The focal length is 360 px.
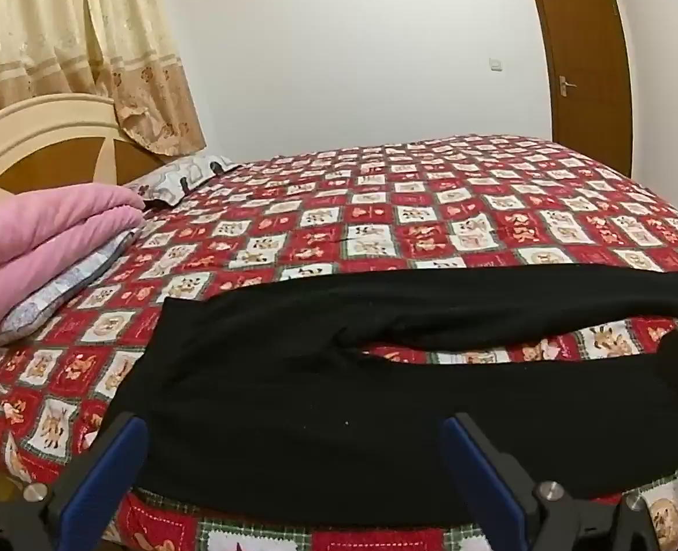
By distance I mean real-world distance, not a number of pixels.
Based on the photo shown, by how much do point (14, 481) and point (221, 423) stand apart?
36.9 cm

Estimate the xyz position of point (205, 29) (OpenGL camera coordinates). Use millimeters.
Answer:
(-855, 1786, -1942)

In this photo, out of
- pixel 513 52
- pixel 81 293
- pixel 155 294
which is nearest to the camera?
pixel 155 294

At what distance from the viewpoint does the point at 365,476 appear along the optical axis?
23.3cm

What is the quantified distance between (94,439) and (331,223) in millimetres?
539

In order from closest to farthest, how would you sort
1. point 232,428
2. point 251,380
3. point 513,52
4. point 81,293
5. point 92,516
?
point 92,516 < point 232,428 < point 251,380 < point 81,293 < point 513,52

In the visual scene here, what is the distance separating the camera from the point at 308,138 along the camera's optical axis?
234.0cm

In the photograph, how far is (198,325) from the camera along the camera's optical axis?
39.9cm

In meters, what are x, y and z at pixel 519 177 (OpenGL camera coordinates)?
(0.507, 0.281, -0.875)

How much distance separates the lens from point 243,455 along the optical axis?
0.827 ft

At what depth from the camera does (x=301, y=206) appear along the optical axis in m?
0.801

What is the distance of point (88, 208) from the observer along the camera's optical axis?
64.5 cm

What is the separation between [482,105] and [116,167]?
227.5cm

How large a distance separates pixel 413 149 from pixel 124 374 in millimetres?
1321

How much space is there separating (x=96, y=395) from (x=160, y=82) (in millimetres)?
1700

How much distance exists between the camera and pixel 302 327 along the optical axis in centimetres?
37.0

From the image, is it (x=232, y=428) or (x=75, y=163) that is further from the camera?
(x=75, y=163)

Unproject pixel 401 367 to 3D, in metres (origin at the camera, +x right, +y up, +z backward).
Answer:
(0.059, -0.083, -0.315)

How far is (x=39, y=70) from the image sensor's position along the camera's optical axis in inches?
30.54

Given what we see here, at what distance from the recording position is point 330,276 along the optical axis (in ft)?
1.515

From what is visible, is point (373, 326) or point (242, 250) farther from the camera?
point (242, 250)

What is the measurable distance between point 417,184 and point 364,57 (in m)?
1.719
